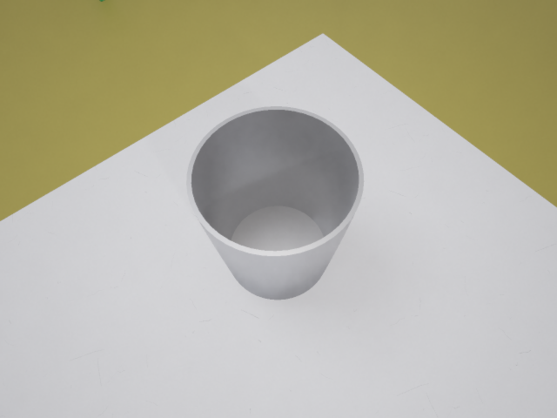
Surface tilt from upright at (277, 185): 4°
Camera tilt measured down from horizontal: 62°
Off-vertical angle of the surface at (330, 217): 4°
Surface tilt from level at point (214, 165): 87°
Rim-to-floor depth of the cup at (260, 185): 0.111 meters
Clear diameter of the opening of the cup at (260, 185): 0.093 meters
